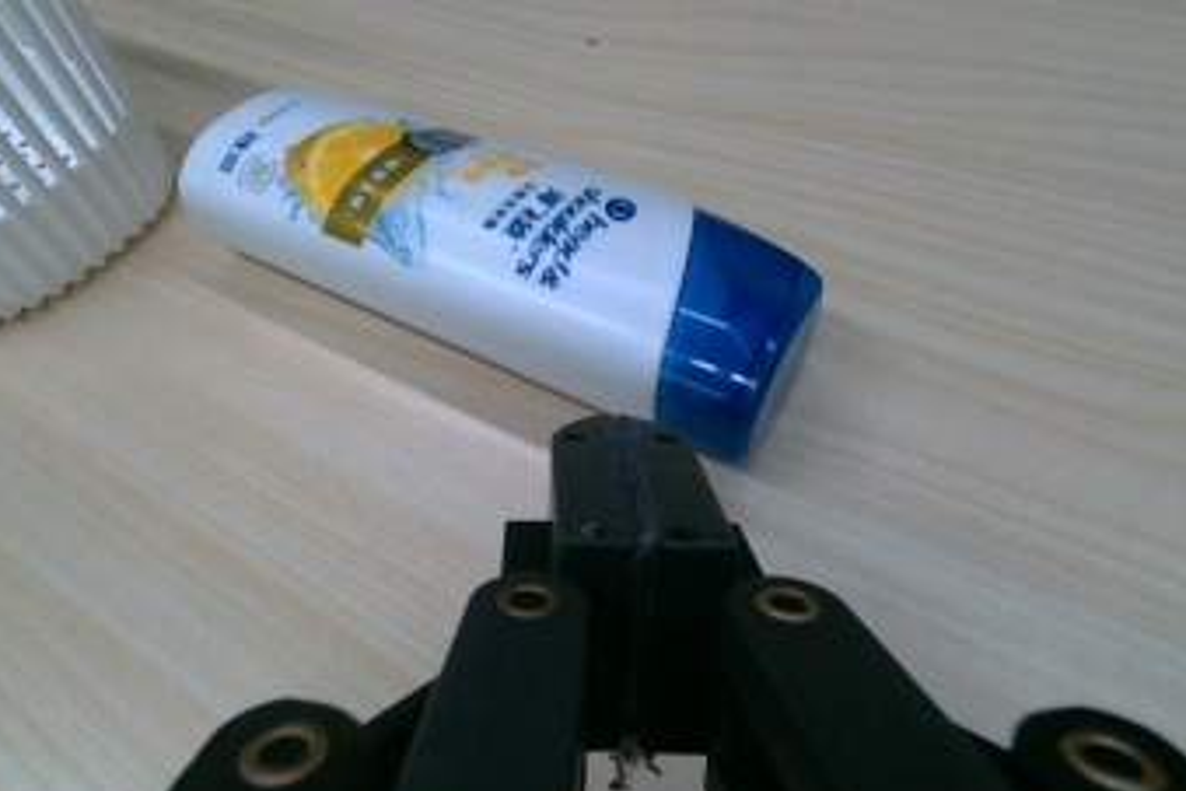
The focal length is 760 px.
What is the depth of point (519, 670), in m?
0.063
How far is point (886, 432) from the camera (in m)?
0.168
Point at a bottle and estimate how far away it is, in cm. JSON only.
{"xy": [558, 267], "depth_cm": 16.0}
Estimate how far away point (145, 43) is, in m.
0.309
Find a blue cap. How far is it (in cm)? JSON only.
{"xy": [753, 288], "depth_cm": 15.1}
